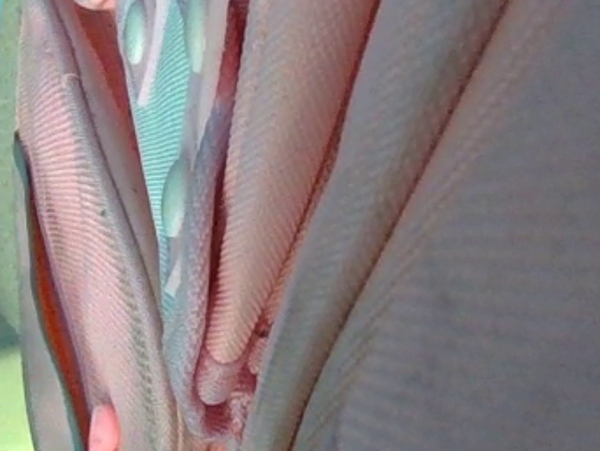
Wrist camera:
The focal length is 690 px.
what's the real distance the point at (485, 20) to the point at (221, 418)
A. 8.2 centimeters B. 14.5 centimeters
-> A.
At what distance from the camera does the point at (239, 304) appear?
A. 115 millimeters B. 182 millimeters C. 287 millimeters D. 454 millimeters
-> A.
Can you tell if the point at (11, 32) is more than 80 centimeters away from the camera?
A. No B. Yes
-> A.
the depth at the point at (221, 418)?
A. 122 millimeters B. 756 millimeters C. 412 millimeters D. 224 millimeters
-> A.
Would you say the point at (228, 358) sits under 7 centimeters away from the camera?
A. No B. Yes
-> A.
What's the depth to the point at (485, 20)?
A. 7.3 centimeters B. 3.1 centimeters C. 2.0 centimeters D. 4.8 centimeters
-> A.
